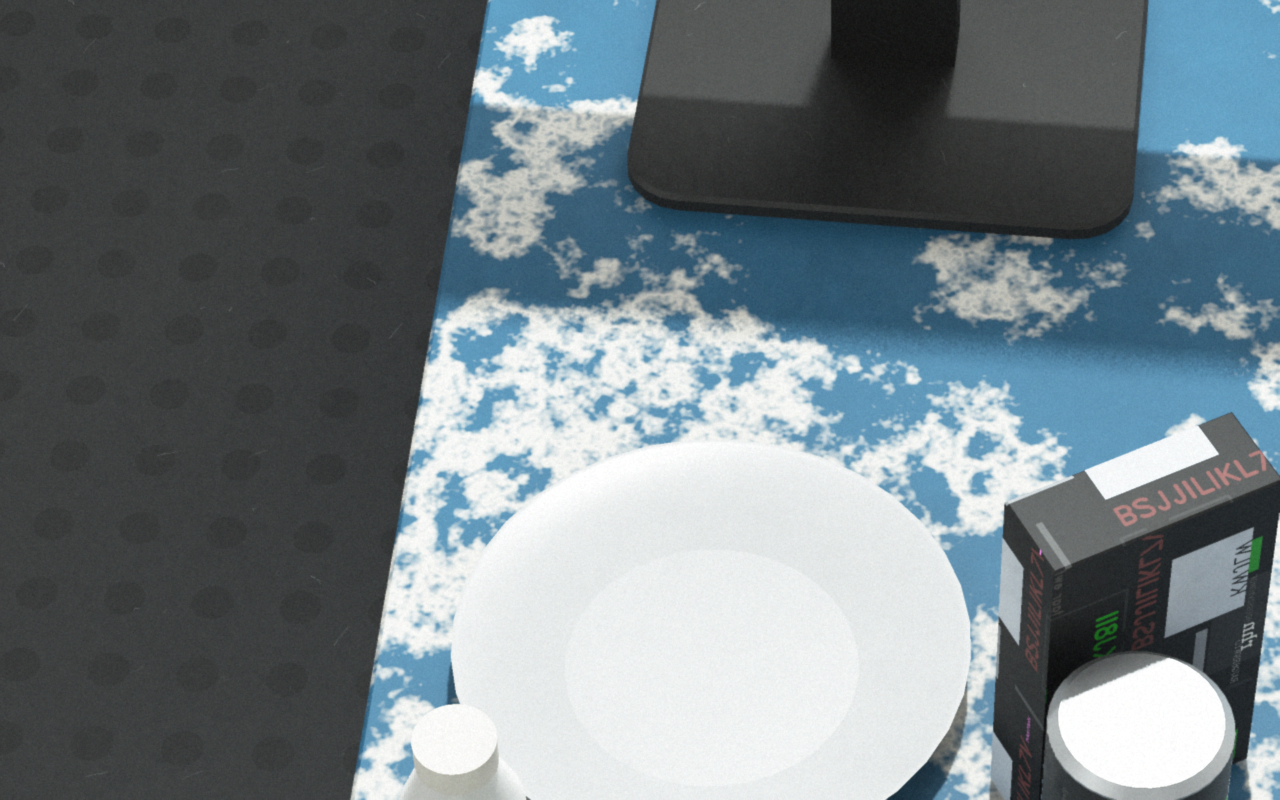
Between the spot at [624, 269] and the spot at [410, 100], which is nearer the lens?
Answer: the spot at [624, 269]
Which is farther from the spot the photo was taken from, the spot at [909, 277] or the spot at [1009, 505]?
Answer: the spot at [909, 277]
Let me know the depth of the box seen at [1134, 580].
Answer: around 1.44 m
Estimate the distance between the camera and the spot at [652, 101].
Answer: around 1.79 m
How far are the box seen at [1134, 580] and the plate seen at [713, 631] from each other?
Answer: around 0.23 m
